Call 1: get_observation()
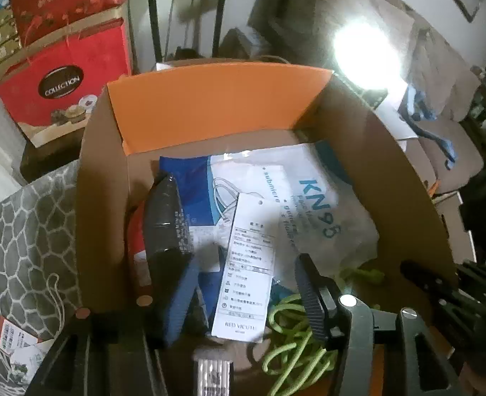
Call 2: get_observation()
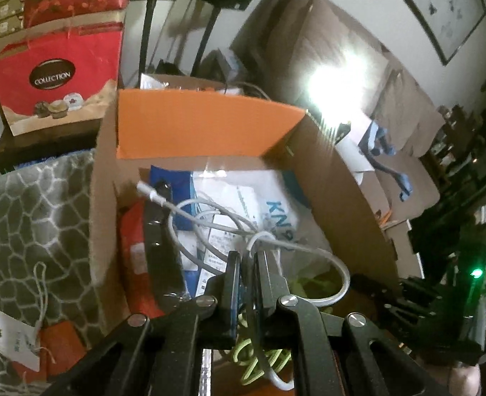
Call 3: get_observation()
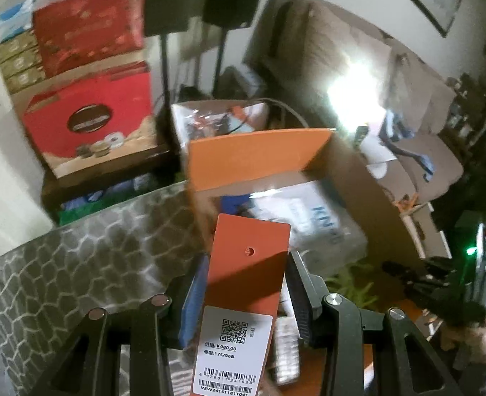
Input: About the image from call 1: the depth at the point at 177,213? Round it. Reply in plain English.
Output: The distance from the camera to the point at 177,213 comes out to 14 centimeters.
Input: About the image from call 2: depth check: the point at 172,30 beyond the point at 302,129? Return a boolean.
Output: true
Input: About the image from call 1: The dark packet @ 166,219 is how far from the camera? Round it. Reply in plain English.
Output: Along the camera's viewing axis, the dark packet @ 166,219 is 14 centimeters out.
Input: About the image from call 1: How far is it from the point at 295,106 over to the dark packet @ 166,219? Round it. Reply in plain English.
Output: Between the point at 295,106 and the dark packet @ 166,219, the distance is 19 centimeters.
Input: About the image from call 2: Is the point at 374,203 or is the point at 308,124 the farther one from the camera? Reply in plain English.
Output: Comparing the point at 308,124 and the point at 374,203, the more distant object is the point at 374,203.
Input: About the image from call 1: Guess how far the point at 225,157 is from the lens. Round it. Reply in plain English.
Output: Looking through the camera, the point at 225,157 is about 23 centimeters away.
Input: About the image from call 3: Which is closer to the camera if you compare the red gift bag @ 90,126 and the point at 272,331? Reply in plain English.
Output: The red gift bag @ 90,126 and the point at 272,331 differ in depth, and the closer of them is the point at 272,331.
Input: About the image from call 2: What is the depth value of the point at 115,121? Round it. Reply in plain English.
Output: The distance from the camera to the point at 115,121 is 18 centimeters.
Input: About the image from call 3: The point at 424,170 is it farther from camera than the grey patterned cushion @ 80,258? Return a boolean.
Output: true
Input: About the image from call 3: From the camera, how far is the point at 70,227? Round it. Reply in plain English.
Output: The z-distance from the camera to the point at 70,227 is 24 centimeters.
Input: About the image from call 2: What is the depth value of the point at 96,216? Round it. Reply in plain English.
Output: The camera sees the point at 96,216 at a depth of 11 centimeters.
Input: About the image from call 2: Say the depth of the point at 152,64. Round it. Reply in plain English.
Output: The point at 152,64 has a depth from the camera of 75 centimeters.
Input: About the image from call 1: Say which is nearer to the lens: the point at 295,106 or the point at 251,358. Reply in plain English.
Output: The nearer to the camera, of the point at 295,106 and the point at 251,358, is the point at 251,358.
